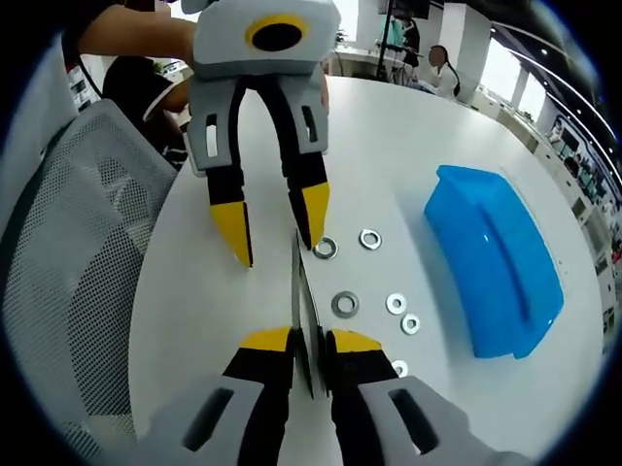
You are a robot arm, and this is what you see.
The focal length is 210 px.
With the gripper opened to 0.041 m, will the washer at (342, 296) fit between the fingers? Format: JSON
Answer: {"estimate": true}
